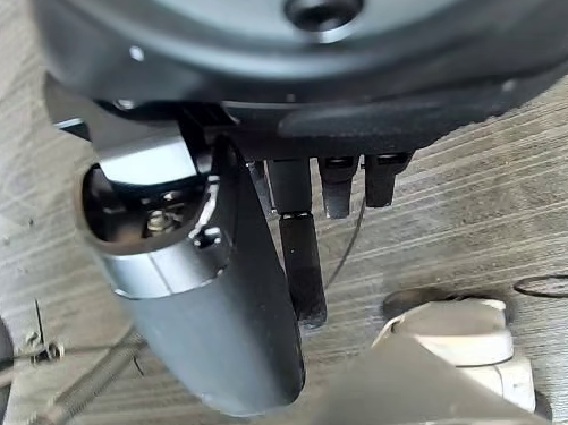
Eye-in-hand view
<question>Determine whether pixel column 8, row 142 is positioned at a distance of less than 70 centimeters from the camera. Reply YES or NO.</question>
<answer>NO</answer>
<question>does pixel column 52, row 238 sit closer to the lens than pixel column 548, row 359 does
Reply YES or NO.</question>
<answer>NO</answer>
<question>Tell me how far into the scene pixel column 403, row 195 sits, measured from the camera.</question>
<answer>The camera is 61.1 centimeters from pixel column 403, row 195.</answer>
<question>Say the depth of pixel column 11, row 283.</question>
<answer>104.8 centimeters or so.</answer>
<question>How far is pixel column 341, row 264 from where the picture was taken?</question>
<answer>Looks like 62.8 centimeters.</answer>
